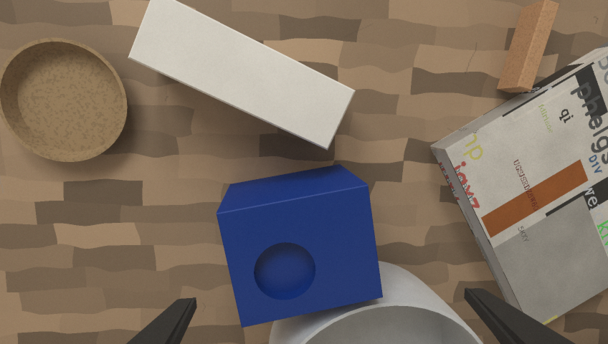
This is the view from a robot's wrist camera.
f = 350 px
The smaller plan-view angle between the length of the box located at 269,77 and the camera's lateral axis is 25 degrees.
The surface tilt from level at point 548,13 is 0 degrees.
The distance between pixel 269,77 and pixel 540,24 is 17 cm.
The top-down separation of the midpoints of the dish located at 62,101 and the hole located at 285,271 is 14 cm.
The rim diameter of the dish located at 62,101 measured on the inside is 6 cm.
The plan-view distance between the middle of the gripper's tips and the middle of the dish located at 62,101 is 15 cm.
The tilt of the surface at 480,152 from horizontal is 0 degrees.
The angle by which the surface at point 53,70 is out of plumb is 90 degrees.
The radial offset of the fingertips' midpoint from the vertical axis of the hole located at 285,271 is 2 cm.
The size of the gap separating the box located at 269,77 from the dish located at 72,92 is 2 cm.
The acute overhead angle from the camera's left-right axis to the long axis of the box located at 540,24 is 77 degrees.
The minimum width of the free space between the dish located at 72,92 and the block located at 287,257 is 7 cm.
